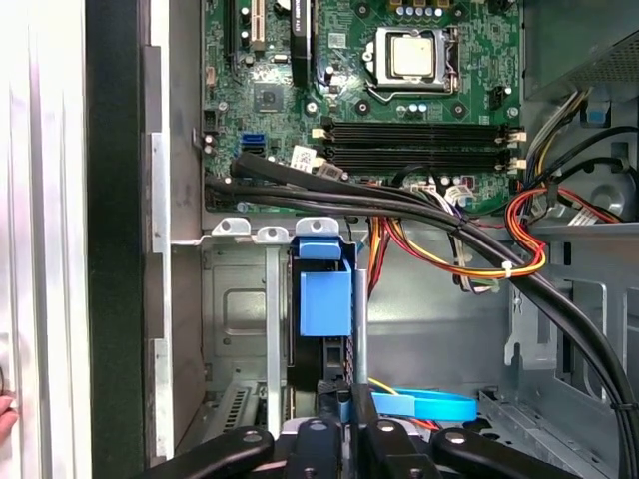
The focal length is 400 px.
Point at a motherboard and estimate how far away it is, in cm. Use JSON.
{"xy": [344, 90], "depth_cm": 30.0}
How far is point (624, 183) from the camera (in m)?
0.324
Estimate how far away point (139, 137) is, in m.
0.138
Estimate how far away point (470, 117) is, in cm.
30.7
